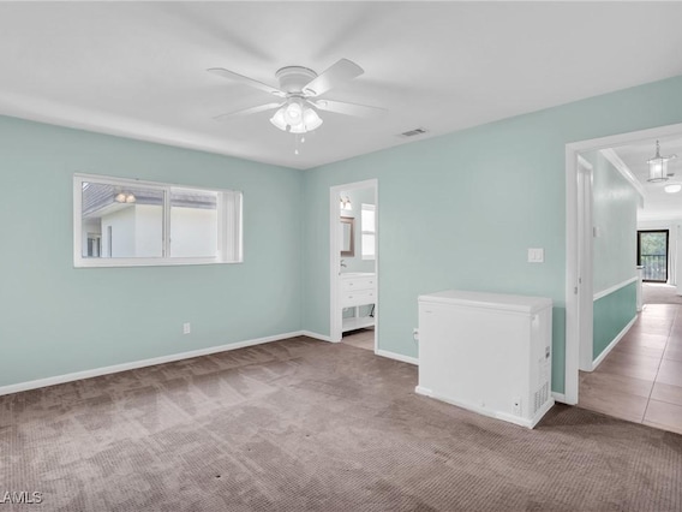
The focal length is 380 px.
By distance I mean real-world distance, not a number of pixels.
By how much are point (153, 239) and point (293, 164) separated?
2.06 metres

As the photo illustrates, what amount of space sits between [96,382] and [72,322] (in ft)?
2.04

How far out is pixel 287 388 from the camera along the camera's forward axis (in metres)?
3.47

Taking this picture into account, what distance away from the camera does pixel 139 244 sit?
4171mm

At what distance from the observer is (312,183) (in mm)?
5479

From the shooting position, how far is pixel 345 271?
6.38m

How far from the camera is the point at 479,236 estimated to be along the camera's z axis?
3632 millimetres

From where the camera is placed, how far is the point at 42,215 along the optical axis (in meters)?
3.49

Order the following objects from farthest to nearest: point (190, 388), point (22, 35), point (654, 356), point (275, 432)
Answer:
1. point (654, 356)
2. point (190, 388)
3. point (275, 432)
4. point (22, 35)

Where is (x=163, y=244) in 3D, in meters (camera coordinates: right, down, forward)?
(-2.03, -0.13, 4.34)

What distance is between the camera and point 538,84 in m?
2.70

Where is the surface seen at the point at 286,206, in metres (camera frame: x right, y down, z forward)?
(-0.78, -0.72, 5.44)

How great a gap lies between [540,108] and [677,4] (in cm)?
135

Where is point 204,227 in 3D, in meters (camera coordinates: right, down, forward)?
(-1.73, -0.36, 4.80)

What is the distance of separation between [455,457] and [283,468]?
1045 mm

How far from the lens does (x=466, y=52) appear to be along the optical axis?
2.24m

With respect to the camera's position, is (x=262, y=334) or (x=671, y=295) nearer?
(x=262, y=334)

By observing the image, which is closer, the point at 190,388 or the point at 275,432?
the point at 275,432

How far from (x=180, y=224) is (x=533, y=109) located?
3901 millimetres

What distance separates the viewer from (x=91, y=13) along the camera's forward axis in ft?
6.15

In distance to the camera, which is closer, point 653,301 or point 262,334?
point 262,334

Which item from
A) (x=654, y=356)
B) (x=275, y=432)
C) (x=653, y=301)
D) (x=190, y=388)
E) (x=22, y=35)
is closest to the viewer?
(x=22, y=35)

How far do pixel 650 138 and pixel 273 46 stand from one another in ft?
8.76
